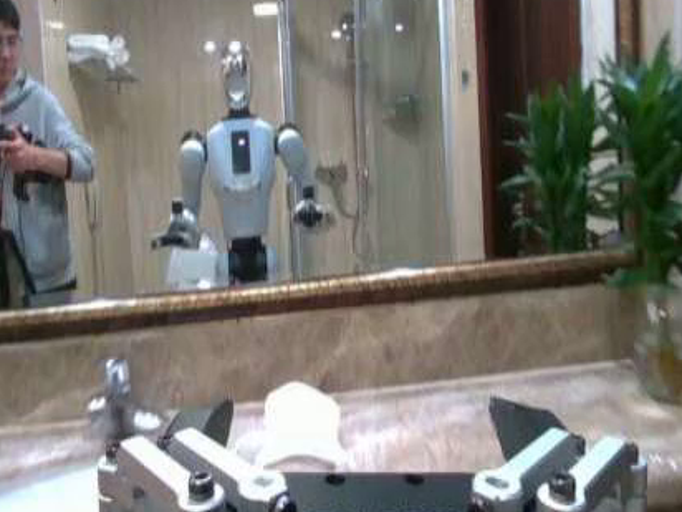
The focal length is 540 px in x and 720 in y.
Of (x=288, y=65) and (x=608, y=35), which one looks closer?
(x=608, y=35)

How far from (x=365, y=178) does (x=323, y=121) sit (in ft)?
1.18

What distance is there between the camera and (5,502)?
81.0 centimetres

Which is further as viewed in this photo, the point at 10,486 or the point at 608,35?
the point at 608,35

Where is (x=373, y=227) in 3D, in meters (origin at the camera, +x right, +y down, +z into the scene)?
(0.196, -0.131, 3.297)

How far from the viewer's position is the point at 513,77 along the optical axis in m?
1.98

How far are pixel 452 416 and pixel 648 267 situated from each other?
14.07 inches

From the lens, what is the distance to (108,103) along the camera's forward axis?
115.93 inches

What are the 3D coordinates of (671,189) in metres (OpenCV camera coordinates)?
(0.524, -0.079, 0.849)

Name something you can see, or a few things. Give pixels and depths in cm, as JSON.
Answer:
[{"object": "towel", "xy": [300, 426], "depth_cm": 74.3}]

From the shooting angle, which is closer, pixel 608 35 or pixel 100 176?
pixel 608 35

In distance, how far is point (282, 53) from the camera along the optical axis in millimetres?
3161

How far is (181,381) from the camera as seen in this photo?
39.70 inches

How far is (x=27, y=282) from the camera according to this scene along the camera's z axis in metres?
1.91

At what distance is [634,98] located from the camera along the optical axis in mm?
846

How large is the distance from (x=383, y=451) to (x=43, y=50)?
2.17 metres

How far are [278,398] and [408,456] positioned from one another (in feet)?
0.66

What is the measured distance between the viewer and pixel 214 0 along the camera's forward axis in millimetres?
3100
